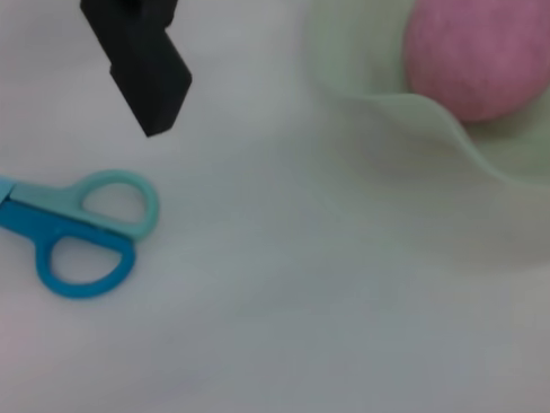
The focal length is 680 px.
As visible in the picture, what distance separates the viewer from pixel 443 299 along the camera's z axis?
0.24 meters

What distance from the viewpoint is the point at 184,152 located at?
28.4 centimetres

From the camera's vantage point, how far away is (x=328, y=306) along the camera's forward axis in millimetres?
243

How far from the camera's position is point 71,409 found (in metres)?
0.22

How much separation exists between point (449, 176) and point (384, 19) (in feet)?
0.27

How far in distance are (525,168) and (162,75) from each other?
0.18 meters

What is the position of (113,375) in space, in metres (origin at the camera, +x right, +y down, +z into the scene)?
(-0.053, 0.056, 0.230)

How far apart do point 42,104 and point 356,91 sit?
0.14 meters

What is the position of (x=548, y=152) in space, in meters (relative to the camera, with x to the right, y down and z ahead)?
(0.114, -0.022, 0.280)

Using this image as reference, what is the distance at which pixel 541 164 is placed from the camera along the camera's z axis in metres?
0.28

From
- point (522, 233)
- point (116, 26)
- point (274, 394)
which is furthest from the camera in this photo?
point (522, 233)

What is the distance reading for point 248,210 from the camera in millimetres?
267

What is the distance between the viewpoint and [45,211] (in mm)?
263

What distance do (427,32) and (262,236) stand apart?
0.330 feet

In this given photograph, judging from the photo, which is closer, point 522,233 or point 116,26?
point 116,26

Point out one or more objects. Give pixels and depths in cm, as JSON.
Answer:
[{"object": "scissors", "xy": [60, 229], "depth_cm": 25.7}]

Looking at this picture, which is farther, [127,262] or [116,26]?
[127,262]

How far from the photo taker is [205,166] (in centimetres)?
27.9
